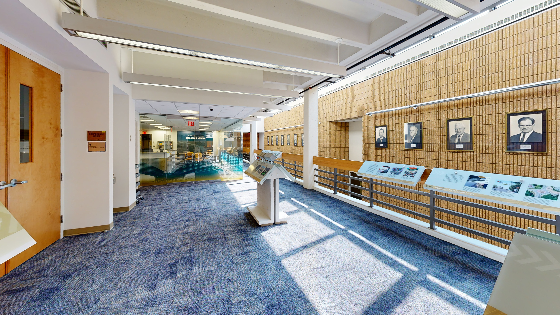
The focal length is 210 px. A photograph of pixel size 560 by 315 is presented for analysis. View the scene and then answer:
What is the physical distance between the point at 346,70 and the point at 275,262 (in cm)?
425

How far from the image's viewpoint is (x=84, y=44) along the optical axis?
9.47ft

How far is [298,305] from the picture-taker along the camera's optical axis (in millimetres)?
2020

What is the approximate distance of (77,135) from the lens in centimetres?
350

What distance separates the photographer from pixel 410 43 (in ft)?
12.1

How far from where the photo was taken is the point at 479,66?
4.53 meters

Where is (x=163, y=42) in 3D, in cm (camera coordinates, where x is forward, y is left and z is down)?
(287, 156, -153)

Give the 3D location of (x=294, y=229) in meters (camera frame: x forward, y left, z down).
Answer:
(3.82, -0.26, 1.28)

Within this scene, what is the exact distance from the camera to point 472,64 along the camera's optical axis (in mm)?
4652

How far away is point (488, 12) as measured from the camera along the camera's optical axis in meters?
3.29

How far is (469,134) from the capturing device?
4695 millimetres

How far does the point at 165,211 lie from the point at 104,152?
5.86 ft

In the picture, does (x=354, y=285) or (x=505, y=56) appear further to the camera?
(x=505, y=56)

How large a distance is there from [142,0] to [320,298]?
467cm

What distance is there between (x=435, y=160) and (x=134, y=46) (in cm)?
679

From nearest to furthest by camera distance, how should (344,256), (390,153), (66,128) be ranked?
(344,256) → (66,128) → (390,153)

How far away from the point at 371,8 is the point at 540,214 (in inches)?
183

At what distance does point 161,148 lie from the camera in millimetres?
7648

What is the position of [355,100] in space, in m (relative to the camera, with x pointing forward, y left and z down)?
(7.94, -2.78, -2.11)

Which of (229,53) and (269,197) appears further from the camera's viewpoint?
(269,197)

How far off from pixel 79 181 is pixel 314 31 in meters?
4.63

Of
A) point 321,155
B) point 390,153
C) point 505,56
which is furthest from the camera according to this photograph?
point 321,155

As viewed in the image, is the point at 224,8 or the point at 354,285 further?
the point at 224,8
